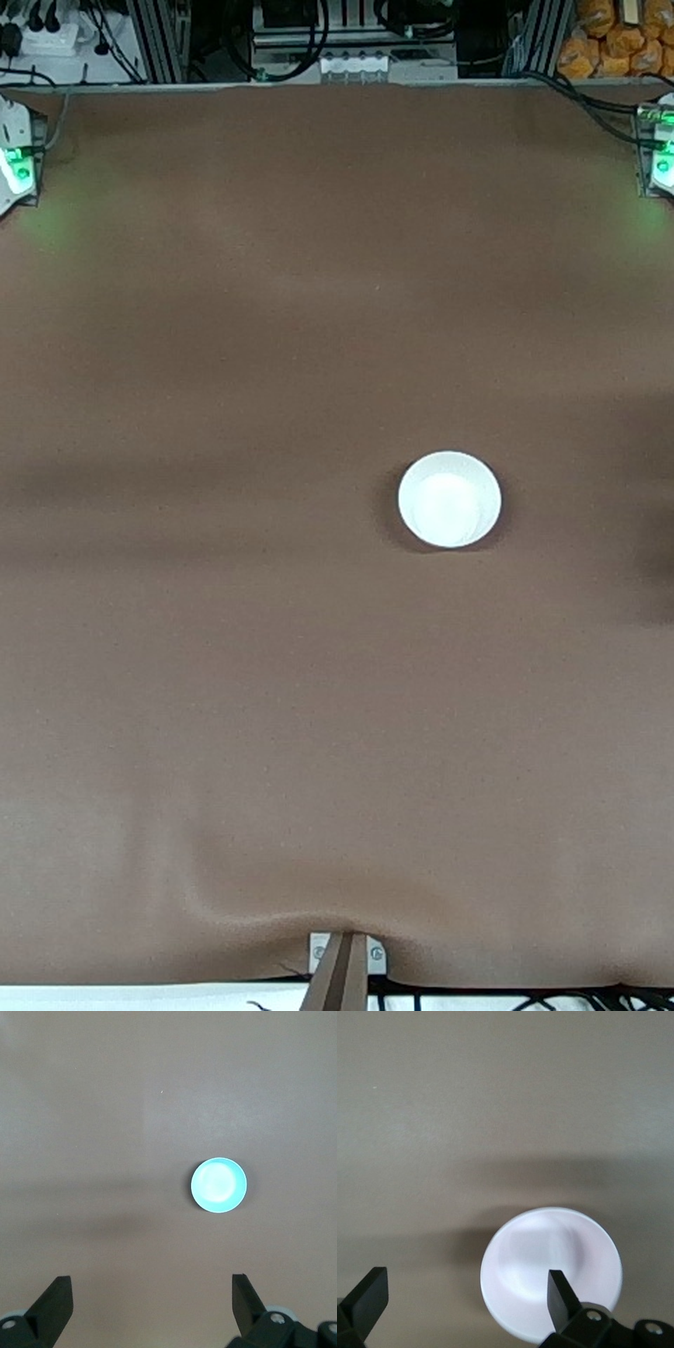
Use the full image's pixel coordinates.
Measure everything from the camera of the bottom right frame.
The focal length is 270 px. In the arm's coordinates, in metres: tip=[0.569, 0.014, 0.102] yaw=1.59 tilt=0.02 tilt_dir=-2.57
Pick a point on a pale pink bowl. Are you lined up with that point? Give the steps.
Pale pink bowl: at (540, 1264)
Where the gripper would land: (475, 1237)
Error right in the picture: about 0.063 m
Error up in the picture: about -0.028 m
Picture right, in the arm's axes = (cos(yaw), sin(yaw)) = (cos(1.59), sin(1.59)) = (-0.019, 1.000)
Picture up, in the arm's axes = (-sin(yaw), cos(yaw)) = (-1.000, -0.019)
Move = error right * picture right + error up * picture up = 0.063 * (-0.019, 1.000) + (-0.028) * (-1.000, -0.019) = (0.027, 0.064) m
Goal = tip + move = (0.569, 0.014) + (0.027, 0.064) = (0.596, 0.078) m
Length of the move = sqrt(0.027^2 + 0.064^2) = 0.069 m
Lined up (within 0.02 m)? 0.069 >= 0.02, so no
